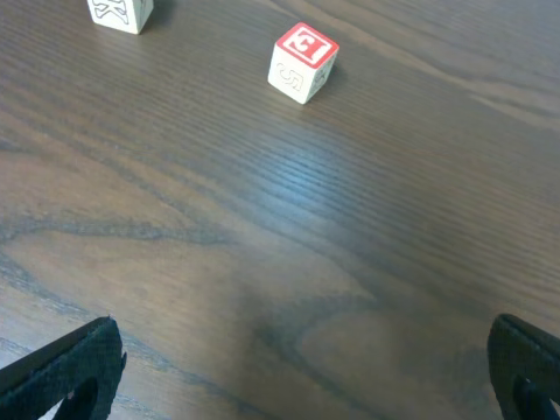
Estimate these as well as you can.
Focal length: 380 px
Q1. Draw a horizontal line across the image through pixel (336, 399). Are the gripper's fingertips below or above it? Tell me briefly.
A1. The gripper's fingertips appear above pixel (336, 399) in the image.

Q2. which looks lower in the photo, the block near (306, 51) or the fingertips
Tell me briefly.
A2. In the photo, the fingertips appear lower than the block near (306, 51).

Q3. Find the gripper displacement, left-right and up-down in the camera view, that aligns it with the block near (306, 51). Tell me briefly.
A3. Approximately 0 cm to the right and 6 cm up.

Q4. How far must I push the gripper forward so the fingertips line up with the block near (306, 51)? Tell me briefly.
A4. Approx. 17 cm.

